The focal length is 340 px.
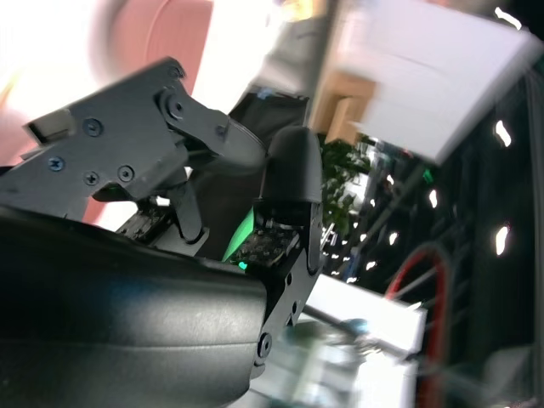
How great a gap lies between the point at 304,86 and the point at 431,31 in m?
0.837

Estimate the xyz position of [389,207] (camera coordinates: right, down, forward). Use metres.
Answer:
(1.662, 0.021, 4.830)

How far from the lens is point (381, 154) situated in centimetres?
489.3

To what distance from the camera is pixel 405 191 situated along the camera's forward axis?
15.672ft

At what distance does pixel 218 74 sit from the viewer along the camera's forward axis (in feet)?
2.014

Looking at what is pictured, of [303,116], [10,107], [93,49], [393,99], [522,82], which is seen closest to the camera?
[10,107]

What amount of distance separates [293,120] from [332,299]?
1.526 metres

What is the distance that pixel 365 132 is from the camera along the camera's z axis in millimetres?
2710

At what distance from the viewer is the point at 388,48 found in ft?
7.191

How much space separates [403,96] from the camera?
2400 millimetres

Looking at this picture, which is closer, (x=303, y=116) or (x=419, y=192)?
(x=303, y=116)

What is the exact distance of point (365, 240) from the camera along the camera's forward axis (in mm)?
4824

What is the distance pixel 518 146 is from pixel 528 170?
417 millimetres

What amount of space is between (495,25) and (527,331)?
2012 mm

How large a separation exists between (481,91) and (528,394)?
1.971 metres

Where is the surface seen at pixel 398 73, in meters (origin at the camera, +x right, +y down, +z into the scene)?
(0.851, -0.913, 2.288)

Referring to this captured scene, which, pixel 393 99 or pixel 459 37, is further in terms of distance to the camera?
pixel 393 99

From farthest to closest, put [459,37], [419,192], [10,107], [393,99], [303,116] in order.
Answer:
1. [419,192]
2. [393,99]
3. [459,37]
4. [303,116]
5. [10,107]

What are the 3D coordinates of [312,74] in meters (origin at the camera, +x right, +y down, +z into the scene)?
(0.262, -0.910, 2.304)

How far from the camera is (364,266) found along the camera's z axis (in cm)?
478.0

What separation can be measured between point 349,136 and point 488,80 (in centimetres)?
95.2

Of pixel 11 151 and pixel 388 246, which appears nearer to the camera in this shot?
pixel 11 151

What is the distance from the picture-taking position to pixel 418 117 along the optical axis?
2.486 meters
